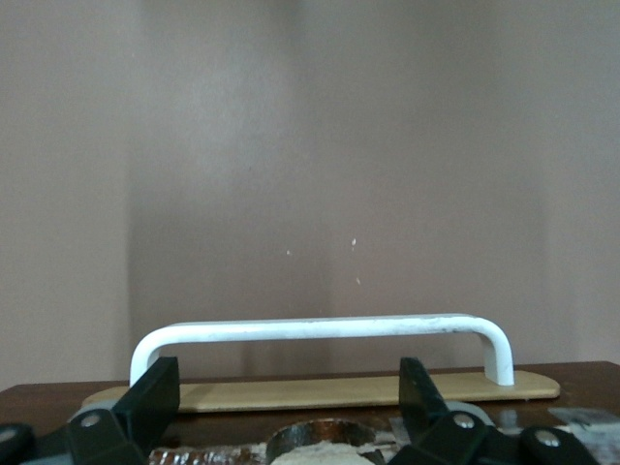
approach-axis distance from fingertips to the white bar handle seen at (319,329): 1.0 cm.
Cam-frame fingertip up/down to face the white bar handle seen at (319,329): Up.
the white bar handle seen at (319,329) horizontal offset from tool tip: Right by 1.3 cm.
